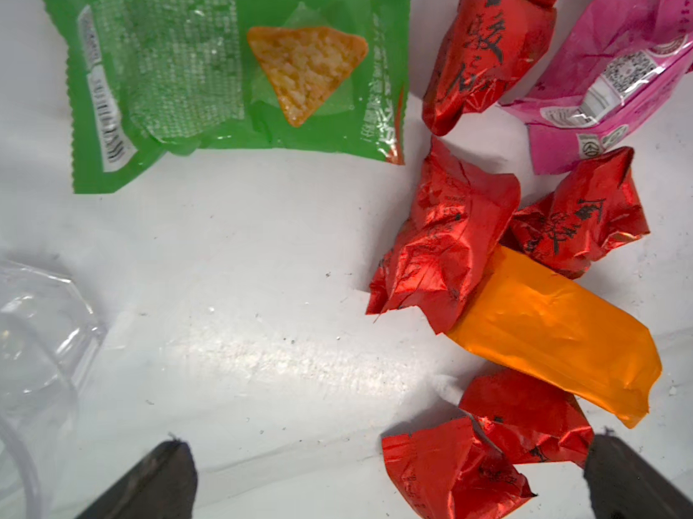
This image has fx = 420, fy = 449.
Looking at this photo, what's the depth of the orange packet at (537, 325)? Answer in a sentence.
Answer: I'd estimate 21.1 cm.
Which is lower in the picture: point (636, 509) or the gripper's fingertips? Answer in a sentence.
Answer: Point (636, 509) is lower in the picture.
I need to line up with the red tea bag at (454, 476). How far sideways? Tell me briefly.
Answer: Roughly 4.4 cm to the right.
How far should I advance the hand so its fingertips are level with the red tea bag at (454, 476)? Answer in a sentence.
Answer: I'd say 7.5 cm.
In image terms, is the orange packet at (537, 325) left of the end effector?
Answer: no
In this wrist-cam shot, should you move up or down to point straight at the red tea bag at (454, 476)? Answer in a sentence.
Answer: Camera frame says down.
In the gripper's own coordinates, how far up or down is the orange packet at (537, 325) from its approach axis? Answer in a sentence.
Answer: It's 5.4 cm down.
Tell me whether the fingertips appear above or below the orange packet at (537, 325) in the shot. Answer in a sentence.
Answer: In the shot, the fingertips are below the orange packet at (537, 325).
